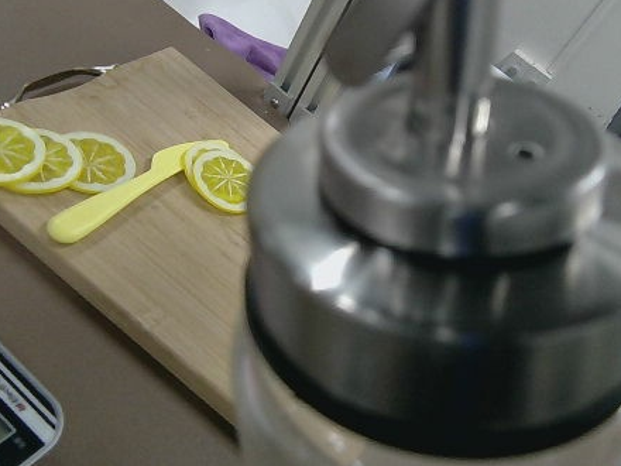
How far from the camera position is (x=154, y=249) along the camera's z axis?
439 millimetres

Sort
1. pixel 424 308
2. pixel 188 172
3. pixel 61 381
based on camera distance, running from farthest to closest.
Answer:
pixel 188 172 → pixel 61 381 → pixel 424 308

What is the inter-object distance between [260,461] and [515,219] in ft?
0.420

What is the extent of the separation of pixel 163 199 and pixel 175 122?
0.088 meters

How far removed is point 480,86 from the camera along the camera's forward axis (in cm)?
17.8

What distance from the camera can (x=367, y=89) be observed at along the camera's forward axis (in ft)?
0.677

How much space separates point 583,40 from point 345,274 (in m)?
2.314

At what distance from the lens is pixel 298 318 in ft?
0.617

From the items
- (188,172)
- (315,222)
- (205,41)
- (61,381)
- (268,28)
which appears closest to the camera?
(315,222)

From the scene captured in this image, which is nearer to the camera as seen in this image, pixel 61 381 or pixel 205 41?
pixel 61 381

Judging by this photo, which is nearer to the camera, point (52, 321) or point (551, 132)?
point (551, 132)

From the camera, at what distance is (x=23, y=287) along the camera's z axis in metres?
0.403

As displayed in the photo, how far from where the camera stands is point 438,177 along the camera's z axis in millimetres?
181

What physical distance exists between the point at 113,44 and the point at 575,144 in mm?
484

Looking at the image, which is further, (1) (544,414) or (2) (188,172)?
(2) (188,172)

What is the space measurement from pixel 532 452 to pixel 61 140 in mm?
375

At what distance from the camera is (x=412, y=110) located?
0.616 ft

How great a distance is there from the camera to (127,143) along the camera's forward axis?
0.492 meters

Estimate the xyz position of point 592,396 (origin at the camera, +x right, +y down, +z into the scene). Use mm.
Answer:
(87, 51, 200)

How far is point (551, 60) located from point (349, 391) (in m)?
2.345

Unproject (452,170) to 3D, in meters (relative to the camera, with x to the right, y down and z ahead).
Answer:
(0.040, -0.018, 0.183)

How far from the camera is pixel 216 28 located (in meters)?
0.776

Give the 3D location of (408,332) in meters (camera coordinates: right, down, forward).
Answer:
(0.026, 0.026, 0.171)
